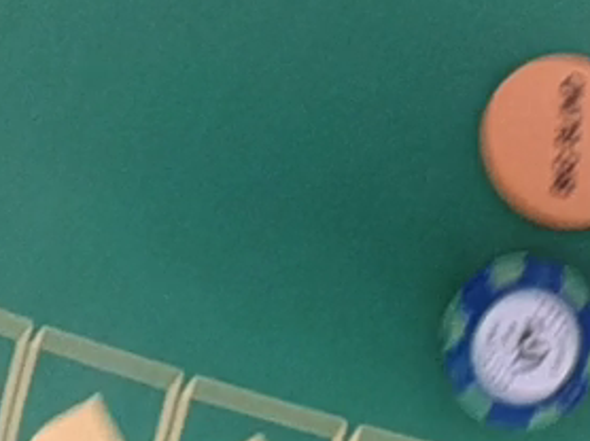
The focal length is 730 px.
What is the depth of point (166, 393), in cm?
18.5
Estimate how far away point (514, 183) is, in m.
0.197
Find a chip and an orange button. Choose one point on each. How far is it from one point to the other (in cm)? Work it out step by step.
Chip: at (525, 325), depth ≈ 18.2 cm
Orange button: at (567, 134), depth ≈ 19.9 cm
Difference across the image ≈ 5.5 cm
Depth difference = 19.9 - 18.2 = 1.7 cm
Total distance = √(difference across the image² + depth difference²) = √(5.5² + 1.7²) = 5.8 cm
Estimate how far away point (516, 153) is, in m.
0.197
